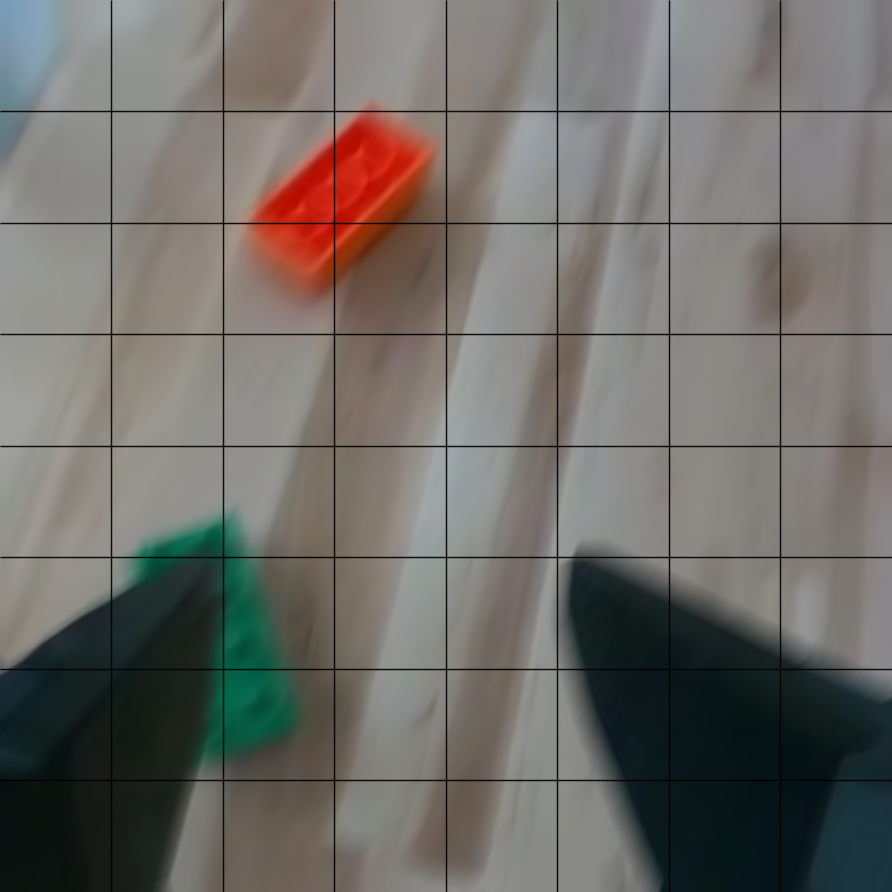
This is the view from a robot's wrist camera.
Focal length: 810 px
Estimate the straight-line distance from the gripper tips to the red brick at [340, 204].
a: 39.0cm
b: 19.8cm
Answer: b
